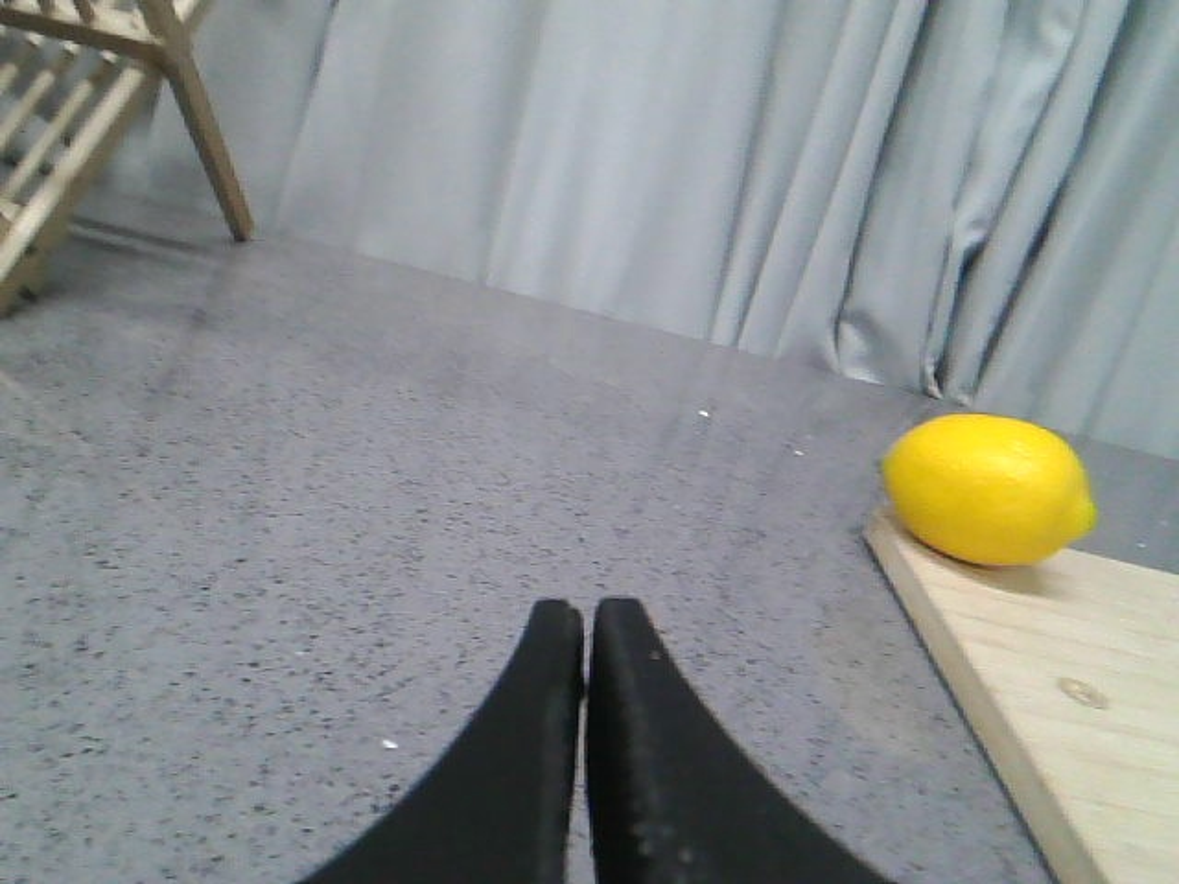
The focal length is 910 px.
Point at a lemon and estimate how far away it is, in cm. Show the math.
Pixel: (990, 487)
Edges: (990, 415), (990, 566)
Apparent size = 566 - 415 = 151 px
Real size ~ 6.6 cm
Depth = focal length * real size / apparent size = 910 * 6.6 / 151 = 39.8 cm
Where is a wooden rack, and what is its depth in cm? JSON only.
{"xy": [83, 111], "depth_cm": 50.7}
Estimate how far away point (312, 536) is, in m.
0.334
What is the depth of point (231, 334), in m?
0.512
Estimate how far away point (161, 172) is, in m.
0.748
